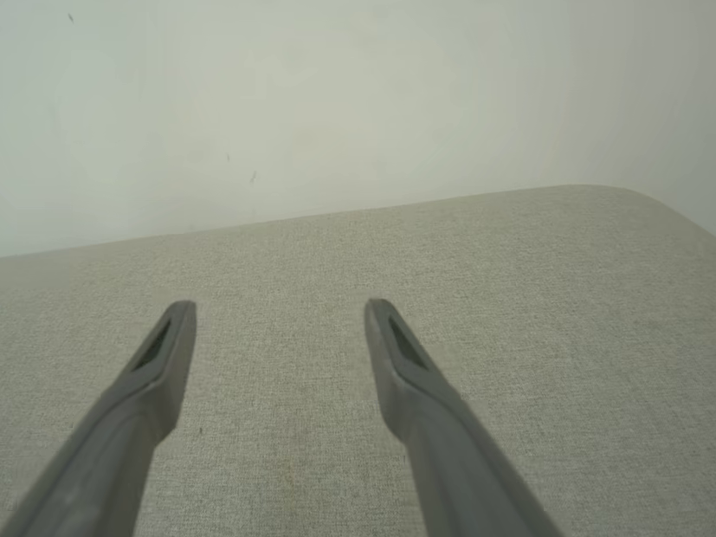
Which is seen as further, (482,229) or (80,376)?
(482,229)

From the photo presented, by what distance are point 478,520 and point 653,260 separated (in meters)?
0.366

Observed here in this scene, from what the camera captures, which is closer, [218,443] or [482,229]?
[218,443]

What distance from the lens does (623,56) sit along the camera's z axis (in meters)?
0.551

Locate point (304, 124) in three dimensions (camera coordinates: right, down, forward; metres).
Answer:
(-0.071, -0.193, 0.563)

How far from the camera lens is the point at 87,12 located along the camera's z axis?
1.524 ft

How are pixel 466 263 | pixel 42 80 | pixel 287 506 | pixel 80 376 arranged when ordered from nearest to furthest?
pixel 287 506
pixel 80 376
pixel 466 263
pixel 42 80

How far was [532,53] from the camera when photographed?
54.0 centimetres

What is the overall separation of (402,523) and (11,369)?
0.956 feet

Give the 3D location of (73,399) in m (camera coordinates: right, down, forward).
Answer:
(-0.187, 0.087, 0.256)

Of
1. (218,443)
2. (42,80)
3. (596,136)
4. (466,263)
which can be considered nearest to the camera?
(218,443)

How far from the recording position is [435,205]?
18.75 inches

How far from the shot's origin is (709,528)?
198 millimetres

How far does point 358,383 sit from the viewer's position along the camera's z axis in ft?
0.859

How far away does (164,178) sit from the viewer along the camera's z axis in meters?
0.589

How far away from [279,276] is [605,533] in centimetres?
26.0

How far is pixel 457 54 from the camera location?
1.751 ft

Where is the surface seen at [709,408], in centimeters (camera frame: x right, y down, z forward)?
(18.5, 7.4, 24.6)

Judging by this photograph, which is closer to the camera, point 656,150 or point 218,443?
point 218,443

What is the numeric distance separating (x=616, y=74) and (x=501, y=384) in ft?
1.608

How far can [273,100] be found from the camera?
0.542m

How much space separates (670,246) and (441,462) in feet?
1.286

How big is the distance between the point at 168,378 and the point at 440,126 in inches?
22.09
